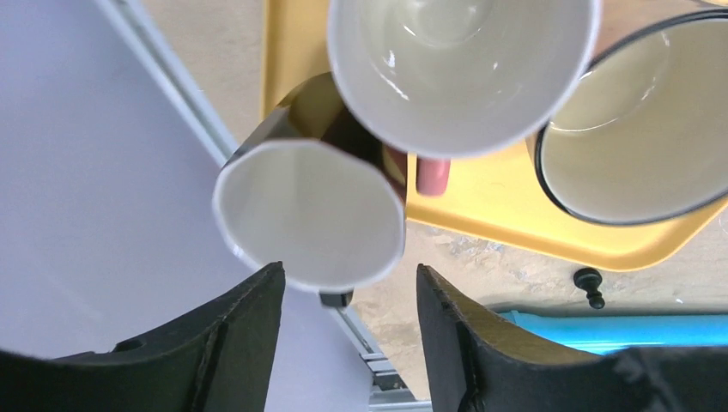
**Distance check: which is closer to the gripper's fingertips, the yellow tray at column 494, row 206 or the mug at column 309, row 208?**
the mug

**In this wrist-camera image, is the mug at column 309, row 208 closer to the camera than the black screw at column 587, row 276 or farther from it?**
closer

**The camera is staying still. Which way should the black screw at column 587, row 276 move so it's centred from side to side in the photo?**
left

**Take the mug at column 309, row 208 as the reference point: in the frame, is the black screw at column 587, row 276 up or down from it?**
down

